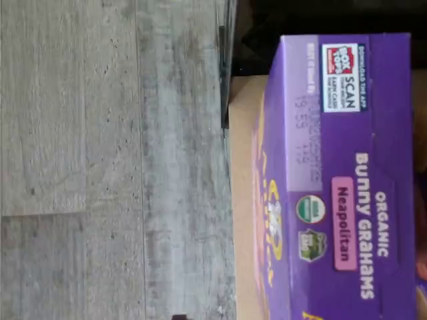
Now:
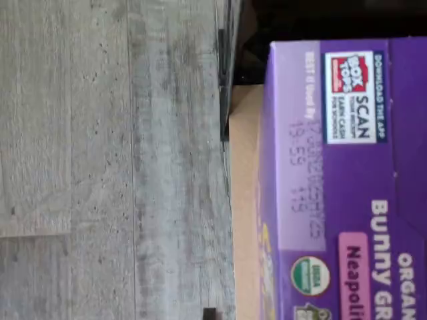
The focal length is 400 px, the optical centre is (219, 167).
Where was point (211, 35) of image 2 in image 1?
[212, 32]
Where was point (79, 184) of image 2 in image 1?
[92, 167]
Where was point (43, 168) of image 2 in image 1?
[60, 152]
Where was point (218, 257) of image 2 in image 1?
[219, 233]
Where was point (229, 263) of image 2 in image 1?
[229, 239]
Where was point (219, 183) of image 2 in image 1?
[219, 166]
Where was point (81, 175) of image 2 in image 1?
[94, 159]
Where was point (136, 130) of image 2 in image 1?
[144, 118]
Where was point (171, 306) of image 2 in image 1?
[177, 277]
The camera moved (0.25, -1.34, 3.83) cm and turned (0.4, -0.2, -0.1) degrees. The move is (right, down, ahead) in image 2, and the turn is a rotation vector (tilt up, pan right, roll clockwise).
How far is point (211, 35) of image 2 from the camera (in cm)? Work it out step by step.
In image 1: (212, 32)
Lens distortion: small
Without the rotation = (212, 32) rotated by (-0.4, 0.2, 0.1) degrees = (214, 35)
Disparity in x = 214 - 211 = 3 px, too small to triangulate
Depth by eye: about 39.8 cm
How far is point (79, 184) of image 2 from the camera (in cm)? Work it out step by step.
In image 1: (92, 167)
Lens distortion: small
Without the rotation = (92, 167) rotated by (-0.4, 0.2, 0.1) degrees = (94, 170)
Disparity in x = 94 - 79 = 15 px
Pixels from centre = 94 - 219 = -125 px
Depth = (focal length * move right - pixels from centre * move ahead) / disparity = (400 * 0.25 - (-125) * 3.83) / 15 = (100 - (-478.75)) / 15 = 578.75 / 15 = 38.6 cm
